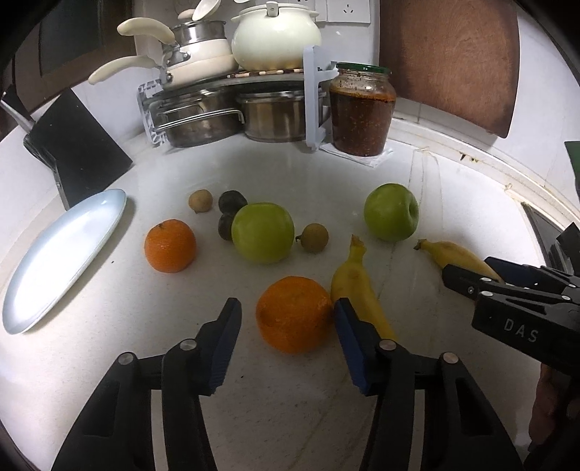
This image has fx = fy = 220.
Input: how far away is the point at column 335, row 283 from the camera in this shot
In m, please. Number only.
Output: 0.142
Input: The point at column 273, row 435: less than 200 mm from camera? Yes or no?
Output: yes
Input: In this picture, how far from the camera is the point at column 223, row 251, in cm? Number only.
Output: 19.3
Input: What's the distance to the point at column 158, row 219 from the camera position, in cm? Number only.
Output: 23.3
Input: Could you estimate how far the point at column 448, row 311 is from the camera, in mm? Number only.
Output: 138
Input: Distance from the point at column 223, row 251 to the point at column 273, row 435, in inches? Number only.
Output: 6.0
